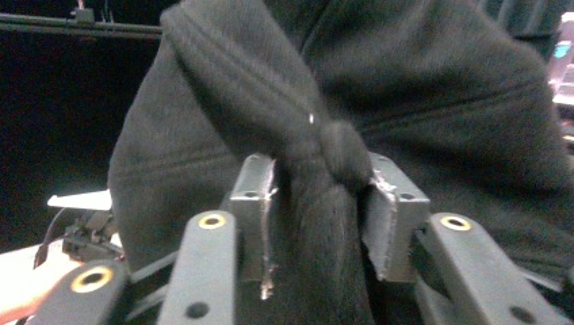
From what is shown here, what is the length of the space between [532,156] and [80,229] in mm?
500

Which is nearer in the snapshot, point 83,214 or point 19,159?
point 83,214

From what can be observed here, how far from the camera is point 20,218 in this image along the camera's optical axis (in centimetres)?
95.6

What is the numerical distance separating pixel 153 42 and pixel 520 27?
1897 mm

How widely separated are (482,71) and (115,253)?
471 millimetres

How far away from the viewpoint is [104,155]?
1.055 metres

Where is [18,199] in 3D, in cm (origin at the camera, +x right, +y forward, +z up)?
(-85.7, 93.4, -12.0)

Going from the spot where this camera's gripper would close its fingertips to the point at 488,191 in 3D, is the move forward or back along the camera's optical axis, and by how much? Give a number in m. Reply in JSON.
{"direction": "forward", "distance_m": 0.024}

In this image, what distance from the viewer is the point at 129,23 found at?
3.156 feet

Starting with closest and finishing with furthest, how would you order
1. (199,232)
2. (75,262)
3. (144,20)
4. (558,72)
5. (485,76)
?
1. (199,232)
2. (485,76)
3. (75,262)
4. (144,20)
5. (558,72)

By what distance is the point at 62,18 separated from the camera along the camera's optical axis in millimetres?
844

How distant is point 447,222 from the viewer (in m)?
0.070

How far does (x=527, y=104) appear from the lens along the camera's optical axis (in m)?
0.132

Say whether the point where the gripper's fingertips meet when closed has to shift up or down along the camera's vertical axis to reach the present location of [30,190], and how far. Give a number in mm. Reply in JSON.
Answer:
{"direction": "down", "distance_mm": 85}

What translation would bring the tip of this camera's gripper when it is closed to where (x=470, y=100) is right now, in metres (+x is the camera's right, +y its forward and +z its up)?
(0.077, 0.025, 0.035)

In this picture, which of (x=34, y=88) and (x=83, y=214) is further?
(x=34, y=88)

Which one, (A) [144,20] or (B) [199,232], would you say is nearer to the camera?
(B) [199,232]

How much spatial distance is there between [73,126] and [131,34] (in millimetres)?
358

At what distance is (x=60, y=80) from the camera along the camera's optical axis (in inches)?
35.12

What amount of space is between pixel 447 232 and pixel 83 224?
47.9 centimetres

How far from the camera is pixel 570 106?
116.0 centimetres

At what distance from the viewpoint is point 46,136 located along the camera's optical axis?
36.48 inches

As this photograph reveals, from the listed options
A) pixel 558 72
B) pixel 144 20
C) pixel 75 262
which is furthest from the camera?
pixel 558 72

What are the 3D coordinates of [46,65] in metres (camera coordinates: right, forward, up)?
(-0.704, 0.858, 0.284)

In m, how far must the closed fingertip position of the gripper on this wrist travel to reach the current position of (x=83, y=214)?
0.434

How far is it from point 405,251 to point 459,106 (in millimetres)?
93

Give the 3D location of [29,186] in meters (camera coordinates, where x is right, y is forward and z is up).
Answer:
(-0.830, 0.942, -0.078)
